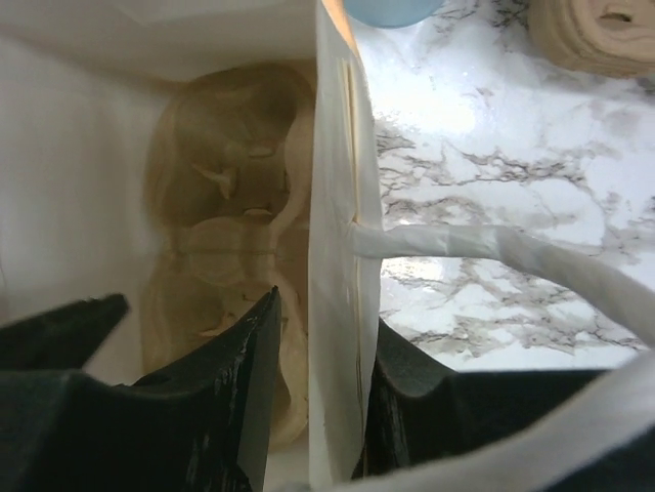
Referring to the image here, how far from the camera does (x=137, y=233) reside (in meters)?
0.224

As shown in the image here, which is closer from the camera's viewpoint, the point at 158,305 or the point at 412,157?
the point at 158,305

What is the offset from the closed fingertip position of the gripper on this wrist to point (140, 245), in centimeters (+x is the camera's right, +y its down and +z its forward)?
(-10.1, -2.1, 7.7)

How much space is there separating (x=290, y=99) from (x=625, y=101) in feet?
0.893

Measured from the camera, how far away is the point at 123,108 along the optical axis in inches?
8.36

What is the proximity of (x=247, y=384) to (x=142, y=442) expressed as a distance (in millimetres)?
38

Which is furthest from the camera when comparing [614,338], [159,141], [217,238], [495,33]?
[614,338]

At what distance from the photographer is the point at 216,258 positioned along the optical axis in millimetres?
212

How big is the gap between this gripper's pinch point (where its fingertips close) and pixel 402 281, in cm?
21.5

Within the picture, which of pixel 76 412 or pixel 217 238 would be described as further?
pixel 217 238

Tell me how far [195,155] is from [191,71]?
47 millimetres

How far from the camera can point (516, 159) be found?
0.325 m

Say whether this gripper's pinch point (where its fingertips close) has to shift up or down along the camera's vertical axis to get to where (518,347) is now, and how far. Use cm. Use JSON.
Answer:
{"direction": "down", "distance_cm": 7.2}

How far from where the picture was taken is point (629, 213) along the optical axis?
0.334m

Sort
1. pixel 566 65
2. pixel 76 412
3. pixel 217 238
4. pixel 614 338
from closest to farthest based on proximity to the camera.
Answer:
pixel 76 412 < pixel 217 238 < pixel 566 65 < pixel 614 338

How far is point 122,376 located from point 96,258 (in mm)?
64

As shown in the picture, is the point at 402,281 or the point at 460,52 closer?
the point at 460,52

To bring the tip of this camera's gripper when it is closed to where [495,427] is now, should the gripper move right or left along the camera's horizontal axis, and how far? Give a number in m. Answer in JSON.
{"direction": "right", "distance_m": 0.019}

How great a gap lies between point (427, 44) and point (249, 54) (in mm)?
160

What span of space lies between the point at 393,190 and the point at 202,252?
17.6 centimetres

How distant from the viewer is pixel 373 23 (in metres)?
0.296

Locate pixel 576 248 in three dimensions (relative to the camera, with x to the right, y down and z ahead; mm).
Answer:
(212, 0, 342)

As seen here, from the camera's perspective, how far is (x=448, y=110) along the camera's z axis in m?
0.317

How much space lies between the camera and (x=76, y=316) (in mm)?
121

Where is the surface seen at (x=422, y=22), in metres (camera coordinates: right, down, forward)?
(0.070, -0.171, 0.302)

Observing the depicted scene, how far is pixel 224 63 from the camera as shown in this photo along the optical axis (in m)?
0.221

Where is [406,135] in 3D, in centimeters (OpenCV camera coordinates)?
(6.2, -9.0, 32.2)
